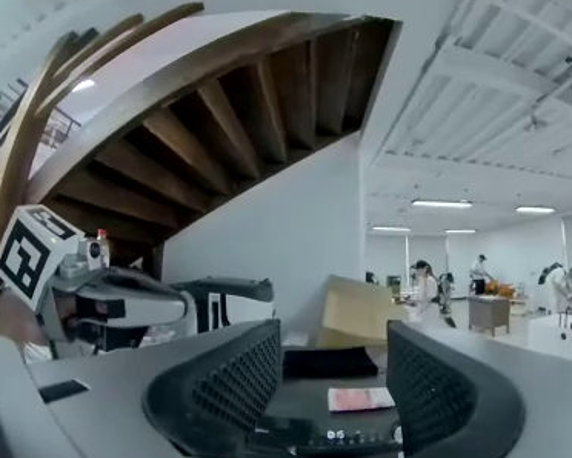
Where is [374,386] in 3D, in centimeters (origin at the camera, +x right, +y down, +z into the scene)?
(26.3, 52.5, 65.3)

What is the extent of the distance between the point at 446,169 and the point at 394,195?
1.57 metres

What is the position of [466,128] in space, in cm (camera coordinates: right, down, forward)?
(178.3, -100.6, 173.7)

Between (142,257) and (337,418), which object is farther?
(142,257)

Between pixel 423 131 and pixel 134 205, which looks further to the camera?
pixel 423 131

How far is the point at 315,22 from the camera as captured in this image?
78.4 cm

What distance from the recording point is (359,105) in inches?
66.55

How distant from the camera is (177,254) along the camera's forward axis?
2.08 metres

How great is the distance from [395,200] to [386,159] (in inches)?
68.97

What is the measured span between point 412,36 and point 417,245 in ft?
15.72

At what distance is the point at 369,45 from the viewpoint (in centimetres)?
107.5

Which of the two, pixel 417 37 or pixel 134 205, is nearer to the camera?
pixel 417 37

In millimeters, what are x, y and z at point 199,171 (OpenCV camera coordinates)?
(-554, -351, 1436)

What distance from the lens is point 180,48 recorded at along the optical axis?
839mm

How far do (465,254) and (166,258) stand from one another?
18.634 ft

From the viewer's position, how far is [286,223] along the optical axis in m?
2.02

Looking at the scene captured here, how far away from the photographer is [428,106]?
1.59 metres

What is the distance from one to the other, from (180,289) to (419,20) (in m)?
2.02

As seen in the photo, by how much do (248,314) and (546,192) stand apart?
522.8 cm

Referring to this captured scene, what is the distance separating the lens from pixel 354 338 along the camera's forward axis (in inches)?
48.79

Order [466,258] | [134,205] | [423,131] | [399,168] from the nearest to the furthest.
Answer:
1. [134,205]
2. [423,131]
3. [399,168]
4. [466,258]

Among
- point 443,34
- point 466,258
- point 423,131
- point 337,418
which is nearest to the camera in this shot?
point 337,418

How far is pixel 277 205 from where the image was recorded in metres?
2.02
